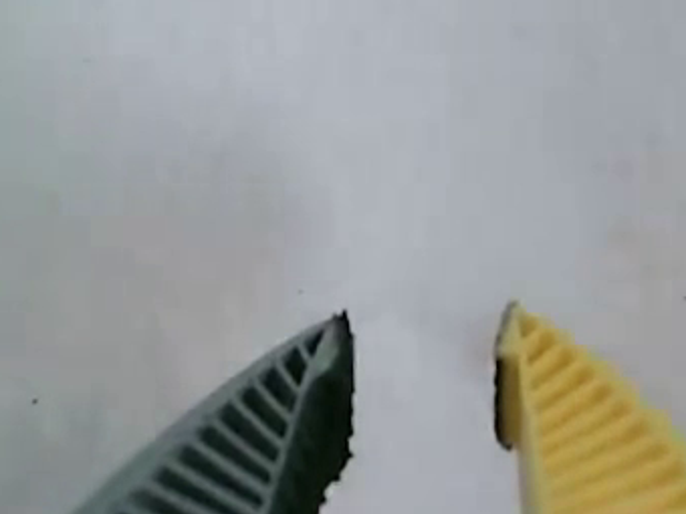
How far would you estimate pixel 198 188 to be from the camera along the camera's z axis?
0.636 ft

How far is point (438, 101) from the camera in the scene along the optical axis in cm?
19.9

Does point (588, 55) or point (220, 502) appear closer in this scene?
point (220, 502)

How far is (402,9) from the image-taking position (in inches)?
7.97

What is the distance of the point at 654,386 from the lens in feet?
0.627

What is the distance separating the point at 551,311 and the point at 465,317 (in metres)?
0.019

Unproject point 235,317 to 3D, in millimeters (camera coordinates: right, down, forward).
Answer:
(-22, 12, 190)

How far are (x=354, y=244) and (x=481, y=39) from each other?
0.056m

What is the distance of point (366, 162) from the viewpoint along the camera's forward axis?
0.196 m

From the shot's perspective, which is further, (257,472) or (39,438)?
(39,438)

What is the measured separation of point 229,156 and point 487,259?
0.059 m

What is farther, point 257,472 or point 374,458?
point 374,458

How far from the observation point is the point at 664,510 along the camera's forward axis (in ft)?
0.328

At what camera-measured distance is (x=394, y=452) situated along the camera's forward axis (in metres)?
0.187

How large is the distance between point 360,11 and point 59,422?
4.18 inches

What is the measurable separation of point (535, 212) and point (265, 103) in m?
0.064

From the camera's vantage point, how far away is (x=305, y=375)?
118 mm

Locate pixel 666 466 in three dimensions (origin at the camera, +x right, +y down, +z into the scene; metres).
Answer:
(0.038, 0.024, 0.106)

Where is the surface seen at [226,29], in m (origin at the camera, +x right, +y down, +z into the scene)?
(-0.026, -0.050, 0.200)

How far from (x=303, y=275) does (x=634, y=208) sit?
0.074 metres

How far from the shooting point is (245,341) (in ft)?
0.620
